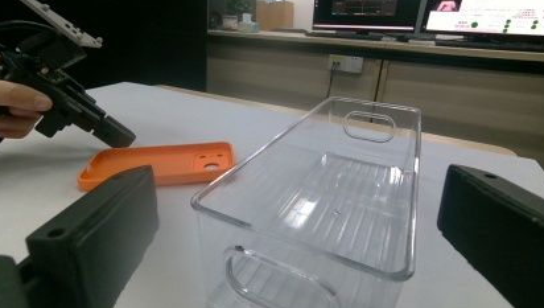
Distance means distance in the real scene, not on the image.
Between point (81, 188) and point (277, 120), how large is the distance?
294mm

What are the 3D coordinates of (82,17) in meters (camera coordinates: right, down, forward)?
(-0.836, -0.600, 1.254)

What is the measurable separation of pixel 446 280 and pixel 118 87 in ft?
2.279

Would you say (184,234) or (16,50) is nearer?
(184,234)

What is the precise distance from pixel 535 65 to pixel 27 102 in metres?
1.283

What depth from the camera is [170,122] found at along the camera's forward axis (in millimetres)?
455

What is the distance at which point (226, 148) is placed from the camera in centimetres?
35.0

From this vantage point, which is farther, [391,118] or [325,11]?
[325,11]

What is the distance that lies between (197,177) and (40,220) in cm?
13.1

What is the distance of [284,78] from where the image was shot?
5.406 ft

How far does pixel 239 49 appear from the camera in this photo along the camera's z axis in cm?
169.2

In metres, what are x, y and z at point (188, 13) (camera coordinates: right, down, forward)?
(-0.405, -0.676, 1.378)

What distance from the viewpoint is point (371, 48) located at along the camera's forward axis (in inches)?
51.99

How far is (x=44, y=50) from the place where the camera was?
10.92 inches

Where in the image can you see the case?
(157, 165)

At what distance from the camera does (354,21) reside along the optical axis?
173.7 cm

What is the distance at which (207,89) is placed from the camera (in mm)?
1898

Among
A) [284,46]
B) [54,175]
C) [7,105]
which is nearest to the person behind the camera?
[7,105]
